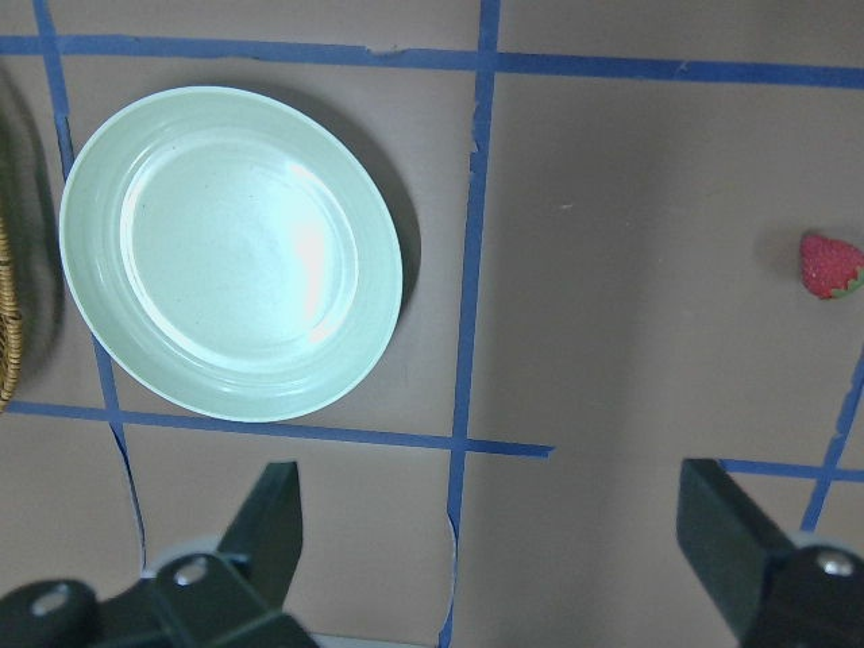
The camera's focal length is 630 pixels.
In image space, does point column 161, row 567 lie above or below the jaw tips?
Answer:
below
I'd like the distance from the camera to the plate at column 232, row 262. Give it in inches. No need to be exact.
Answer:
15 in
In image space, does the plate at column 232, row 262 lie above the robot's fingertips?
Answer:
yes
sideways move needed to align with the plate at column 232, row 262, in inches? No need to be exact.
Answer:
left: 6 in
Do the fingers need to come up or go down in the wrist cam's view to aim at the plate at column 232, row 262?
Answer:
up
